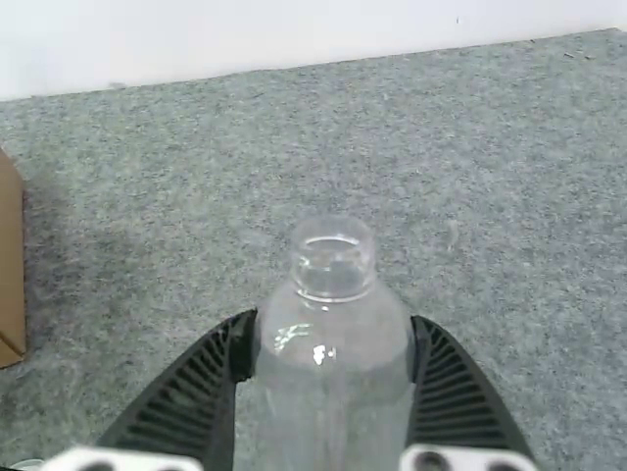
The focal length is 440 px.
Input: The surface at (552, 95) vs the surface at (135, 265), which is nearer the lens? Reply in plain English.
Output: The surface at (135, 265), I think.
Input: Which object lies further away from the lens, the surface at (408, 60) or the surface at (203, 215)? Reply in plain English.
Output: The surface at (408, 60) is further.
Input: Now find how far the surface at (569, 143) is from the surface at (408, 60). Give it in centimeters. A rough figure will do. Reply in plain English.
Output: Looks like 18 centimetres.
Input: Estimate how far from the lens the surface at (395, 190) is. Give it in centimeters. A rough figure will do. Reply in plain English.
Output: 33 centimetres or so.
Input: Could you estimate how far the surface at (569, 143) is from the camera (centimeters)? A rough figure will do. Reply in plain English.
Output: Depth: 38 centimetres.
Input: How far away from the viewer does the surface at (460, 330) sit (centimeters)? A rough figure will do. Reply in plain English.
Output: The surface at (460, 330) sits about 26 centimetres away.
